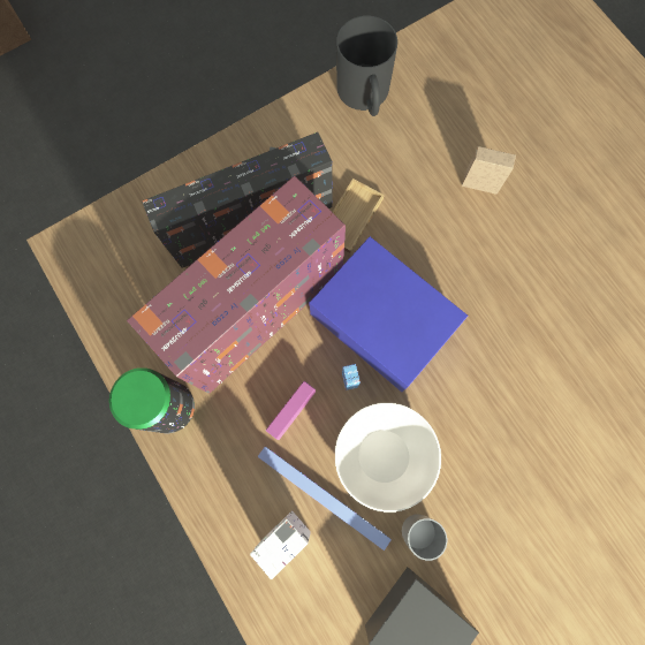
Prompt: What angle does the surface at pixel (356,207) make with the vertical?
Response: 90°

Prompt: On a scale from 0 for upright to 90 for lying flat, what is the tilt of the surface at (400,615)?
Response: 89°

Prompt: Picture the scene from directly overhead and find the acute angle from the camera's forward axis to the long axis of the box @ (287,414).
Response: 40°

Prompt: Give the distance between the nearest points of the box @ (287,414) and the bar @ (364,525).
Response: 16 mm

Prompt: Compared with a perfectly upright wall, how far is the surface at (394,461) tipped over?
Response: 90°

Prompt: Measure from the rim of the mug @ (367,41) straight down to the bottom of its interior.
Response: 91 mm

